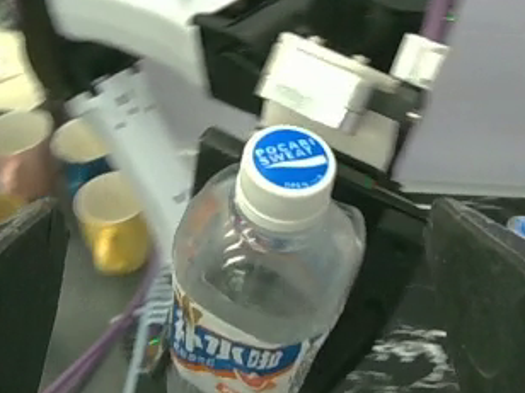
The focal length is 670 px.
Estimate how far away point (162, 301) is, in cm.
76.8
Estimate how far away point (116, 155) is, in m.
0.60
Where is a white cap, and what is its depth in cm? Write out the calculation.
Pixel: (288, 165)
Endpoints: (274, 231), (297, 128)
Apparent span = sqrt((297 - 274)^2 + (231 - 128)^2) = 106 px
Physical span: about 3.4 cm
Depth = focal length * physical span / apparent span = 670 * 3.4 / 106 = 21.5 cm
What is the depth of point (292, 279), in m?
0.22
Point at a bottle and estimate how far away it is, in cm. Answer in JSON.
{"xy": [266, 249], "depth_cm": 21.1}
